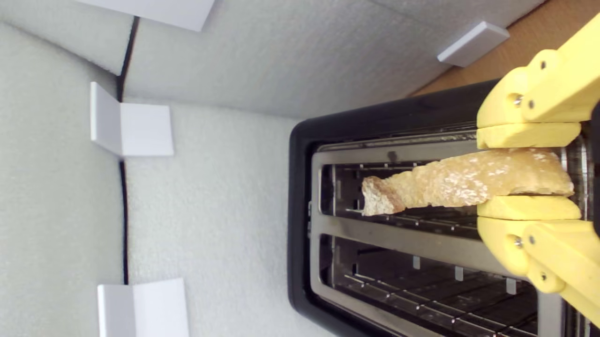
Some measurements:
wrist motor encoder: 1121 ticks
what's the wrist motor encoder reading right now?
the wrist motor encoder reads 1121 ticks.
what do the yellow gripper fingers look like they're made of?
they look like they're made of plastic.
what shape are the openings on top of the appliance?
they're long, narrow rectangles.
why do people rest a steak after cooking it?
resting helps the meat hold on to its juices when it's cut.
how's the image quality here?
a bit soft and grainy
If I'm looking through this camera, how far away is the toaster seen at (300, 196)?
40.9 cm.
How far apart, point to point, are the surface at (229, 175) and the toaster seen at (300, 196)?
13.9 cm.
